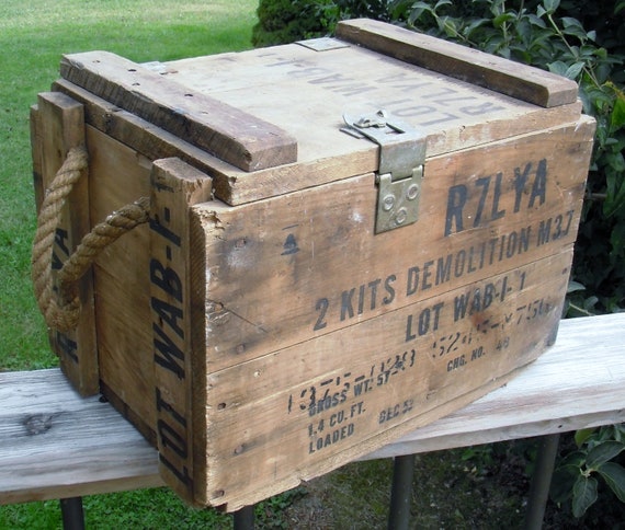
Question: Distance from the wooden plank on lid at (462, 62) to the wooden crate at (313, 243), in m?
Answer: 0.37

Question: Give me the depth of the crate lid at (311, 103). Measure in m.
Answer: 1.43

Question: Can you estimate how wide the wooden crate actually is, in m?
Answer: 0.41

Question: How wide is the latch clasp from the gripper's point of view, in m?
Answer: 0.05

Question: Which is nearer in depth, the wooden plank on lid at (462, 62) or the latch clasp?
Answer: latch clasp

Question: Estimate the real-world distance between the latch clasp at (393, 166) and the crate lid at (311, 103). Measure in m.
Answer: 0.14

Question: I want to know how far the wooden crate is from the camera. Measure in m.
Answer: 1.31

